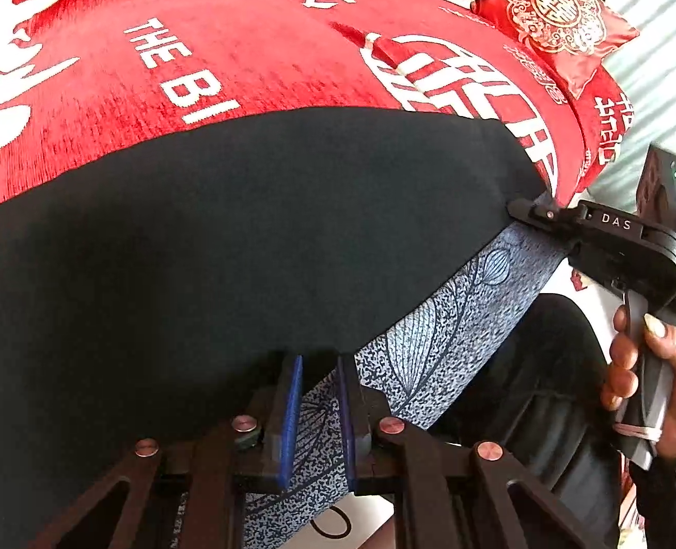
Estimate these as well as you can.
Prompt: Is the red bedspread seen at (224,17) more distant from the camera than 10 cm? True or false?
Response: true

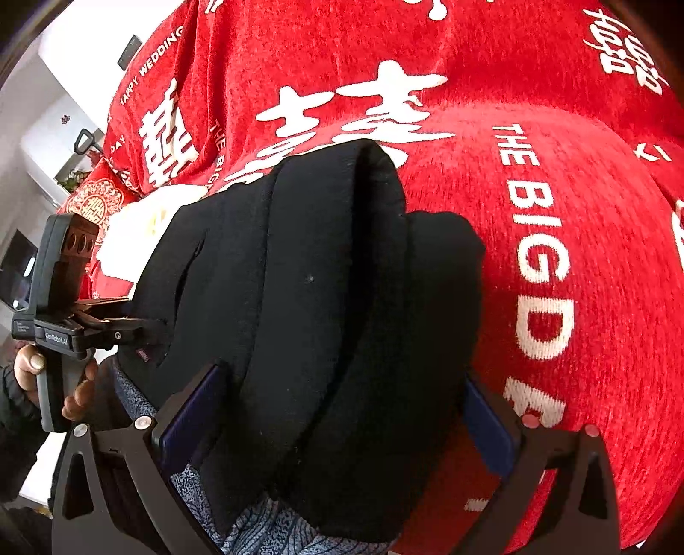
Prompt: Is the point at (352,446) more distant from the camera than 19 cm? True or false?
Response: false

